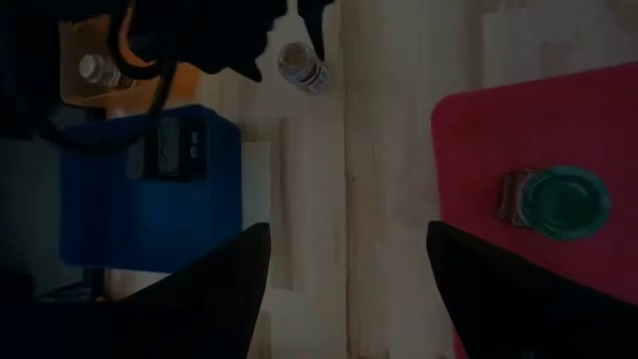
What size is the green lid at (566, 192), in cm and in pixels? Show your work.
Physical size: about 4.4 cm
Opposite edges: (566, 167), (566, 239)
Size in pixels = 239 - 167 = 72 px
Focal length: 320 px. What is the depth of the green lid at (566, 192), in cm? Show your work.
Distance = focal length * physical size / size in pixels = 320 * 4.4 / 72 = 19.6 cm
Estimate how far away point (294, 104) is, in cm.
38.1
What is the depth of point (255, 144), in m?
0.398
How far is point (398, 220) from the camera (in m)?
0.334
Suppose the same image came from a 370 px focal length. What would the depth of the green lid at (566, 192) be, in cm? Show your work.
Distance = focal length * physical size / size in pixels = 370 * 4.4 / 72 = 22.6 cm
